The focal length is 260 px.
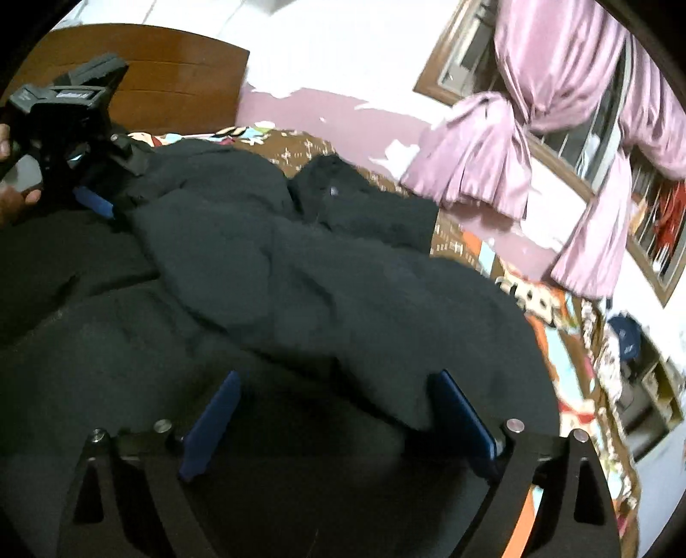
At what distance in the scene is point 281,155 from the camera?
25.03 inches

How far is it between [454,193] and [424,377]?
84.4 centimetres

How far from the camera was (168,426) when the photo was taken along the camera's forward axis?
0.206 ft

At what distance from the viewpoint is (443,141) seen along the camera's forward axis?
2.545ft

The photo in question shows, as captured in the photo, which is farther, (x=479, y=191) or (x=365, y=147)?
(x=365, y=147)

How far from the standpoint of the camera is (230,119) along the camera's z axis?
1.00 metres

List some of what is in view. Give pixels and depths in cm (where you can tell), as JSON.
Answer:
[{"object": "big dark coat", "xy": [326, 275]}, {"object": "bed", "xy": [553, 326], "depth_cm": 55.8}, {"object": "little shelf", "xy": [652, 378]}]

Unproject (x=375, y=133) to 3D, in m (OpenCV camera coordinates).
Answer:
(0.152, -0.645, 0.895)

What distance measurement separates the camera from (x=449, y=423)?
0.303 ft

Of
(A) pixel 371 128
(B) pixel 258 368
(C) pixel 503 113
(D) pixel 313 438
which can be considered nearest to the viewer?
(D) pixel 313 438

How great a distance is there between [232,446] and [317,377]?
0.171 ft

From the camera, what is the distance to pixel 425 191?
2.854ft

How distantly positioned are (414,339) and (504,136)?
96.4 cm

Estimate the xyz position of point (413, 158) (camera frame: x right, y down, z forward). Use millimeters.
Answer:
(286, -517, 867)

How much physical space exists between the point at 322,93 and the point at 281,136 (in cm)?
40.7

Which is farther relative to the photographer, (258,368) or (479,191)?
(479,191)

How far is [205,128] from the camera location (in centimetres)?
90.2

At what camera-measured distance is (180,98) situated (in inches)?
26.60
